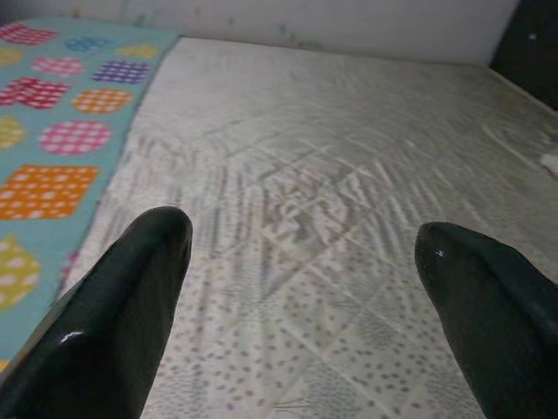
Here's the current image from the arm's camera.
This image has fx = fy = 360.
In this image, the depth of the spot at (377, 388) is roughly 38.2 centimeters.
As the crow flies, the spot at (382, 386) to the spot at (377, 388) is 0.6 centimeters.
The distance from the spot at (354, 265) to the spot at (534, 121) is 90.0 centimeters.
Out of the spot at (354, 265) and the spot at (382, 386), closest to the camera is the spot at (382, 386).
